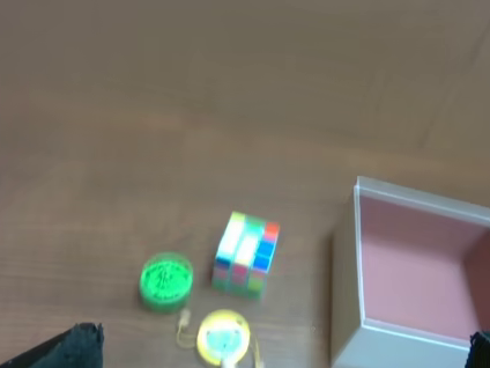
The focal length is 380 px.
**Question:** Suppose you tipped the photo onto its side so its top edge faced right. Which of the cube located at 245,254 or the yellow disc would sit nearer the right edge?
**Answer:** the cube

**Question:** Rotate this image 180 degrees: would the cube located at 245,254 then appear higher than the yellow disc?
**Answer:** no

